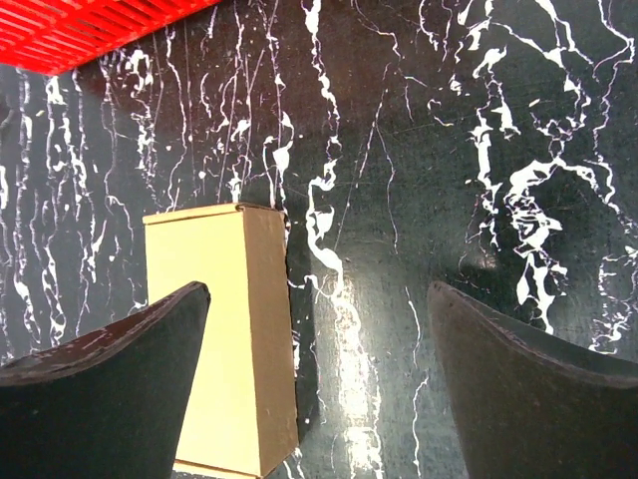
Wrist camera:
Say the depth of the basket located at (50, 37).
341 millimetres.
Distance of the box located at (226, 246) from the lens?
259 millimetres.
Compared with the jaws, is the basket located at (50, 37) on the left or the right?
Left.
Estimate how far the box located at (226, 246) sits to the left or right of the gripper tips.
62 millimetres to the left.
